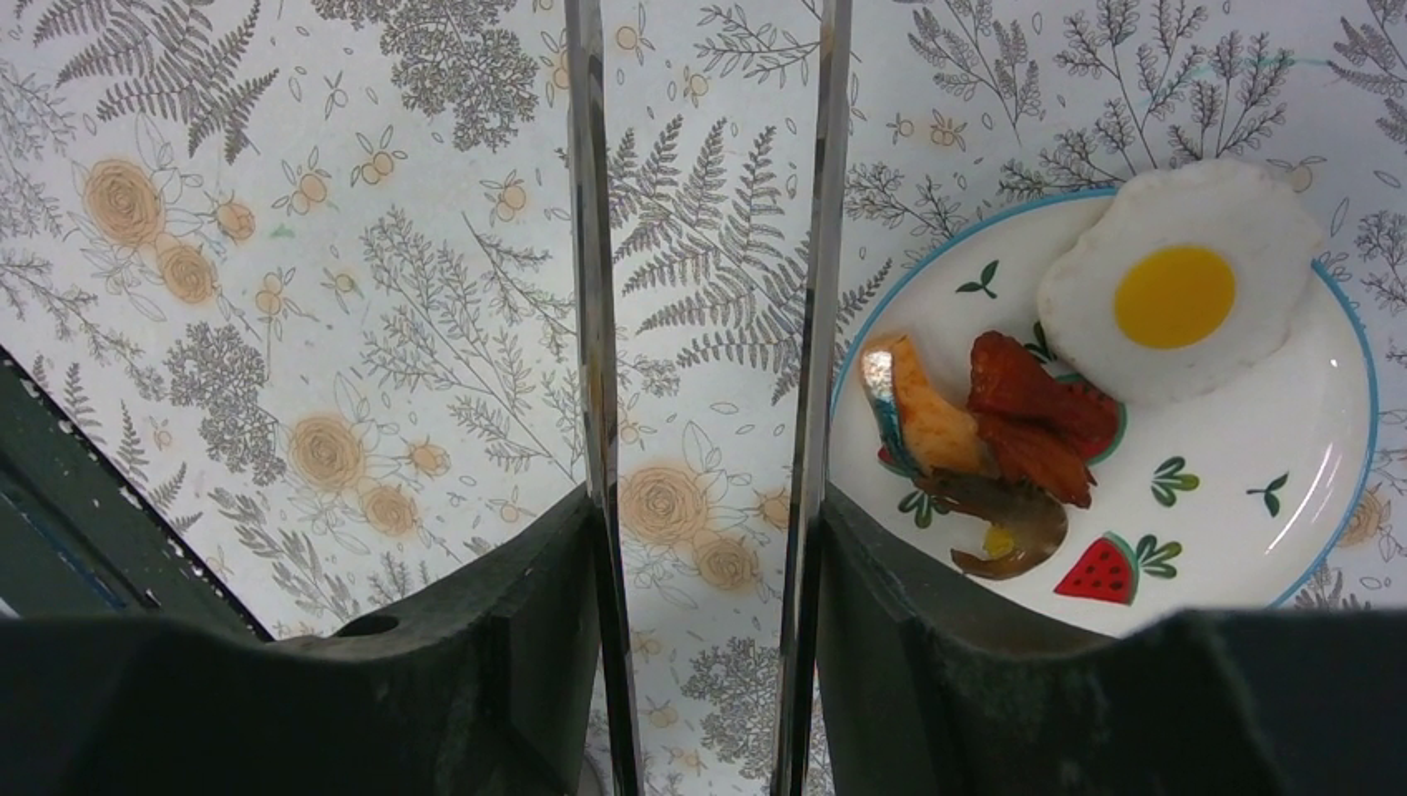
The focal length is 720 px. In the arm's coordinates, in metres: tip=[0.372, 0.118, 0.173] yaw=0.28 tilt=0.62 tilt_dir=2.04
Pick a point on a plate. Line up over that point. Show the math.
Plate: at (1233, 468)
Spot straight below the gripper: (763, 346)
Offset right in the image: about 0.193 m
Offset up in the image: about -0.045 m
Image right, in the arm's axes = (cos(yaw), sin(yaw)) = (cos(0.28), sin(0.28)) = (0.961, 0.276)
Image up, in the arm's axes = (-sin(yaw), cos(yaw)) = (-0.276, 0.961)
Move = offset right * image right + offset up * image up = 0.193 * (0.961, 0.276) + (-0.045) * (-0.276, 0.961) = (0.198, 0.010) m
Goal = tip + move = (0.372, 0.118) + (0.198, 0.010) = (0.570, 0.128) m
Distance to move = sqrt(0.198^2 + 0.010^2) = 0.198 m
Already lined up (within 0.02 m)? 0.198 >= 0.02, so no
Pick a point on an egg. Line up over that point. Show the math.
Egg: at (1175, 289)
Spot straight below the gripper: (763, 346)
Offset right in the image: about 0.152 m
Offset up in the image: about 0.028 m
Image right, in the arm's axes = (cos(yaw), sin(yaw)) = (cos(0.28), sin(0.28)) = (0.961, 0.276)
Image up, in the arm's axes = (-sin(yaw), cos(yaw)) = (-0.276, 0.961)
Move = offset right * image right + offset up * image up = 0.152 * (0.961, 0.276) + 0.028 * (-0.276, 0.961) = (0.138, 0.069) m
Goal = tip + move = (0.372, 0.118) + (0.138, 0.069) = (0.510, 0.187) m
Distance to move = sqrt(0.138^2 + 0.069^2) = 0.154 m
Already lined up (within 0.02 m)? 0.154 >= 0.02, so no
